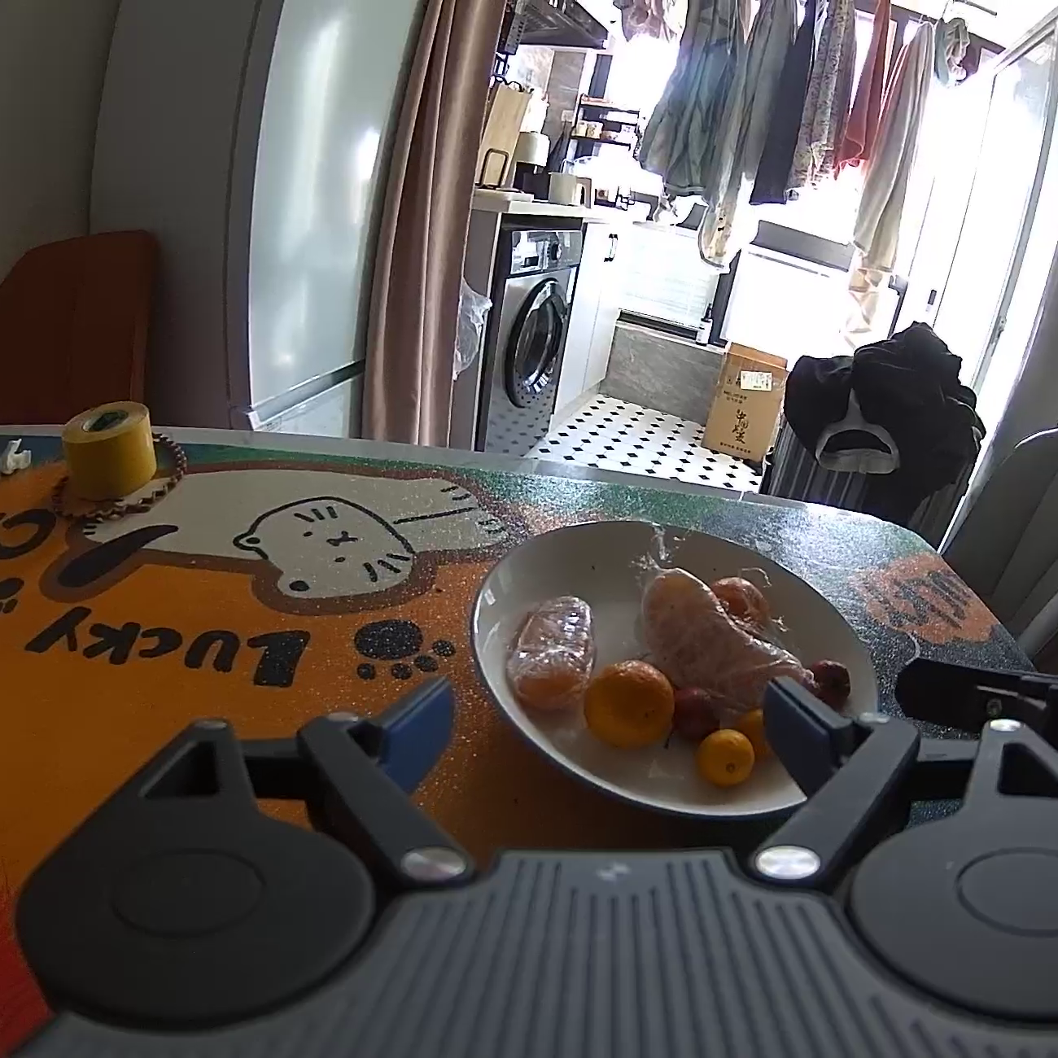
**Question:** teleop here, will the small orange near (629, 696) fit between the pads at 3.7 inches open? (yes/no)
**Answer:** yes

**Question:** Between the bowl and the small orange near (629, 696), what's closest to the camera?
**Answer:** the small orange

**Question:** distance from camera to the yellow tape roll in inches?
**Answer:** 12.6 inches

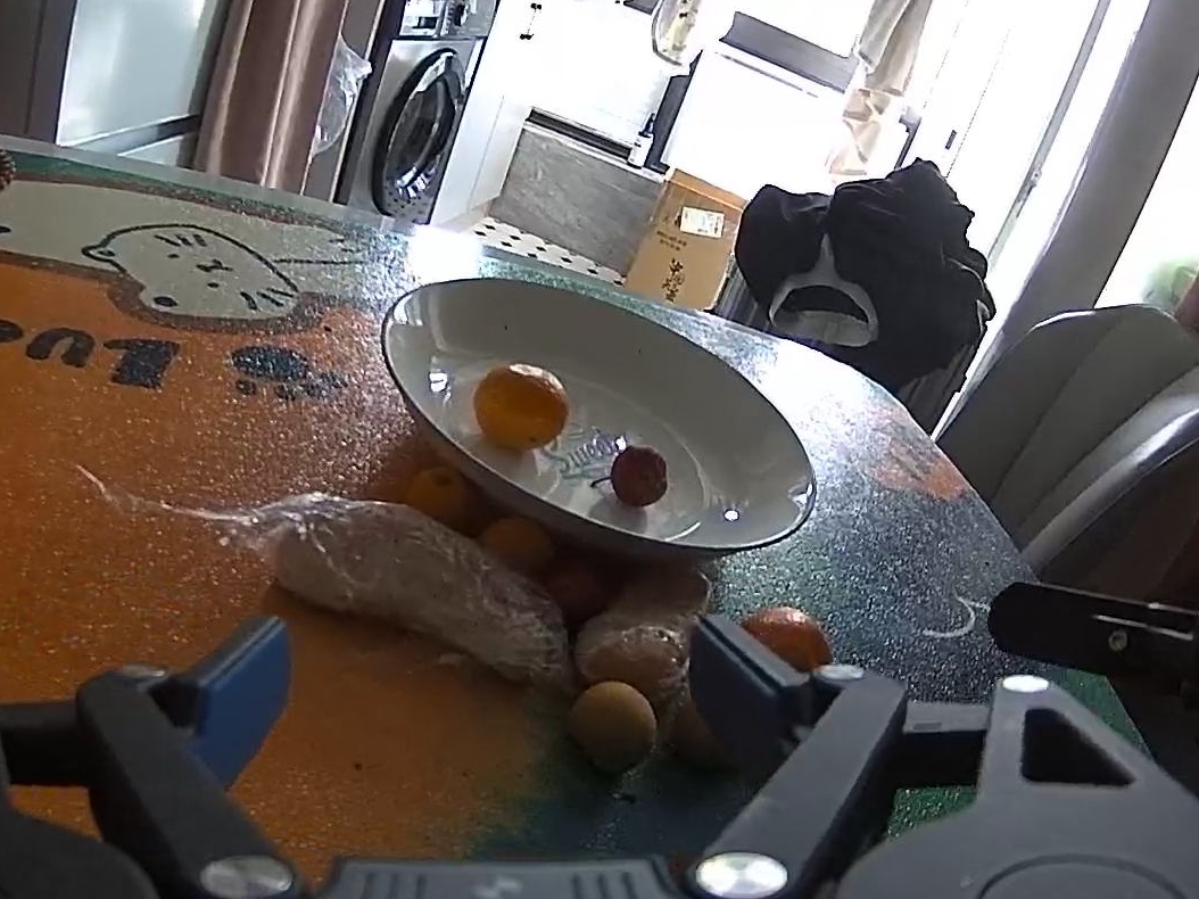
**Question:** Between the small dark red wrinkled fruit near (641, 473) and the small yellow-brown fruit near (609, 720), what's closest to the camera?
**Answer:** the small yellow-brown fruit

**Question:** distance from camera to the small orange near (520, 402) in inches?
**Answer:** 13.8 inches

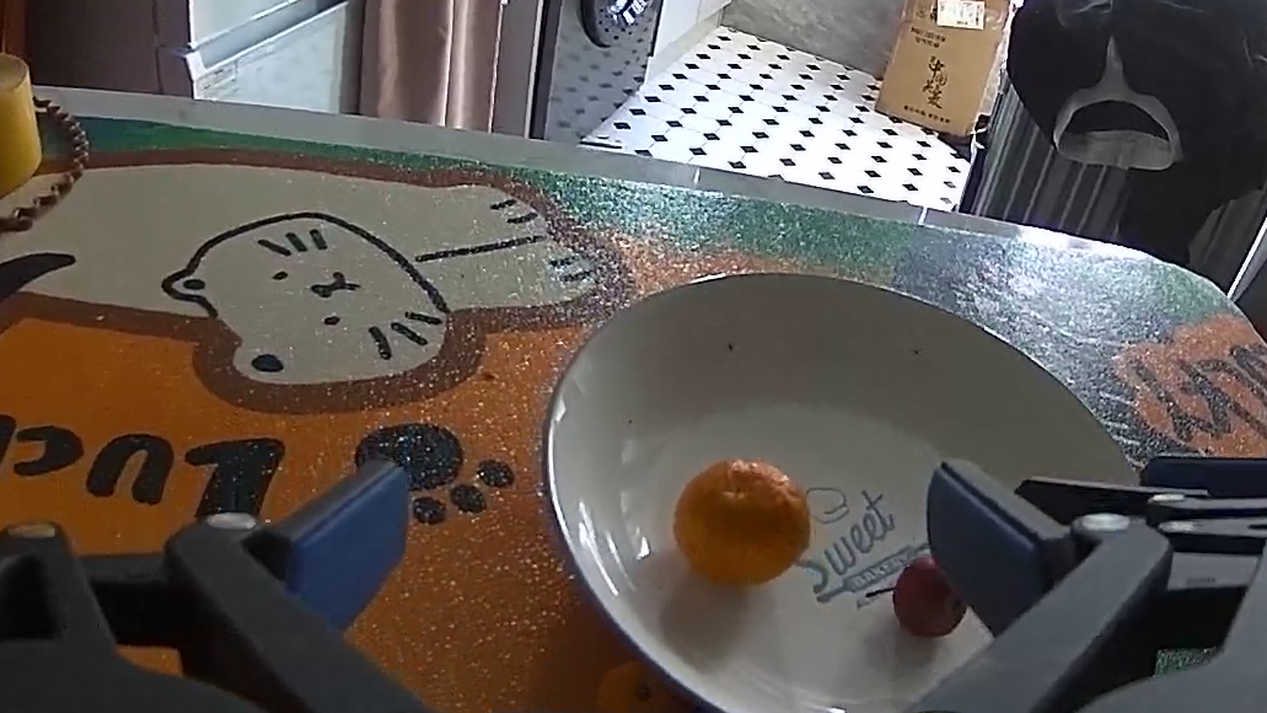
**Question:** Between the small orange near (741, 514) and the white bowl, what's closest to the camera?
**Answer:** the small orange

**Question:** distance from camera to the small dark red wrinkled fruit in inches?
**Answer:** 10.0 inches

